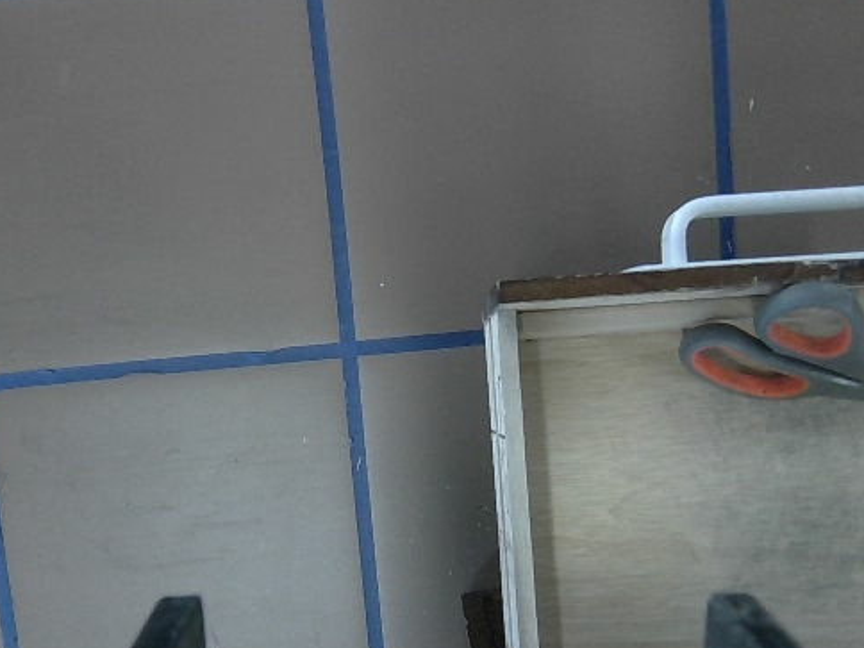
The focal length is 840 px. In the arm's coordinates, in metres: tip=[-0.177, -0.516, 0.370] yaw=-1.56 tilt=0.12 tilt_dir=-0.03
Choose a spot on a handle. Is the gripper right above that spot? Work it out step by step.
Handle: at (727, 357)
Going straight down, the gripper lands at: (423, 410)
Error right in the picture ~ 0.138 m
Error up in the picture ~ 0.038 m
Picture right, in the arm's axes = (cos(yaw), sin(yaw)) = (cos(-1.56), sin(-1.56)) = (0.011, -1.000)
Picture up, in the arm's axes = (-sin(yaw), cos(yaw)) = (1.000, 0.011)
Move = error right * picture right + error up * picture up = 0.138 * (0.011, -1.000) + 0.038 * (1.000, 0.011) = (0.040, -0.138) m
Goal = tip + move = (-0.177, -0.516) + (0.040, -0.138) = (-0.137, -0.654) m
Length of the move = sqrt(0.040**2 + (-0.138)**2) = 0.144 m
Lined up (within 0.02 m)? 0.144 >= 0.02, so no
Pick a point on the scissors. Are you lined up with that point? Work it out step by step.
Scissors: at (811, 350)
Going straight down, the gripper lands at: (423, 410)
Error right in the picture ~ 0.168 m
Error up in the picture ~ 0.040 m
Picture right, in the arm's axes = (cos(yaw), sin(yaw)) = (cos(-1.56), sin(-1.56)) = (0.011, -1.000)
Picture up, in the arm's axes = (-sin(yaw), cos(yaw)) = (1.000, 0.011)
Move = error right * picture right + error up * picture up = 0.168 * (0.011, -1.000) + 0.040 * (1.000, 0.011) = (0.042, -0.168) m
Goal = tip + move = (-0.177, -0.516) + (0.042, -0.168) = (-0.135, -0.684) m
Length of the move = sqrt(0.042**2 + (-0.168)**2) = 0.173 m
Lined up (within 0.02 m)? 0.173 >= 0.02, so no
